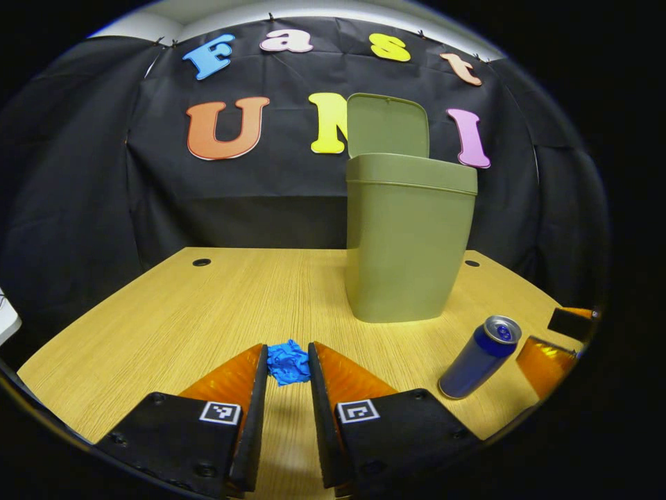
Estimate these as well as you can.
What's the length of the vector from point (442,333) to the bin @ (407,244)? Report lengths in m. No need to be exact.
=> 0.18 meters
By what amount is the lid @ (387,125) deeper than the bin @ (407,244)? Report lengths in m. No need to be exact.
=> 0.09 meters
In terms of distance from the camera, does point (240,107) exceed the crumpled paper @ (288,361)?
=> yes
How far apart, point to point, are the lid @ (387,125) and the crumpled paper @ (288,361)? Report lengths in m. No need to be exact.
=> 0.48 meters
